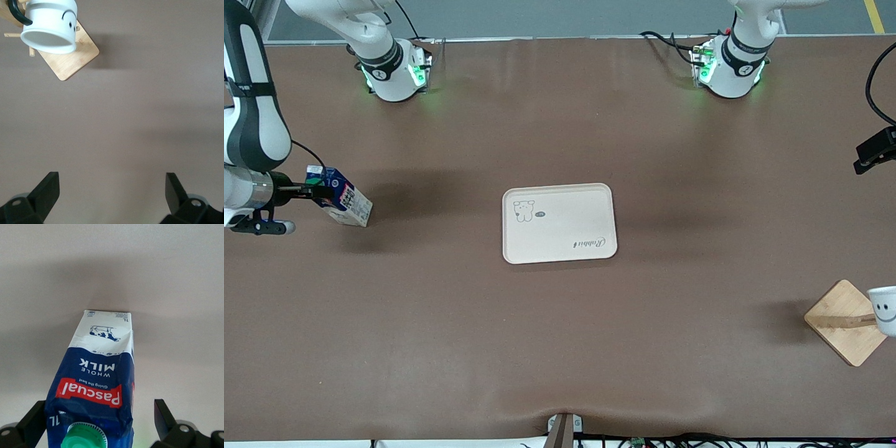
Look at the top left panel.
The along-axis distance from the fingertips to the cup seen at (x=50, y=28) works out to 14.3 centimeters.
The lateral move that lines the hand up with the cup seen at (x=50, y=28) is 10.9 centimeters to the left.
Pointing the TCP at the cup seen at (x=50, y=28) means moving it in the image up.
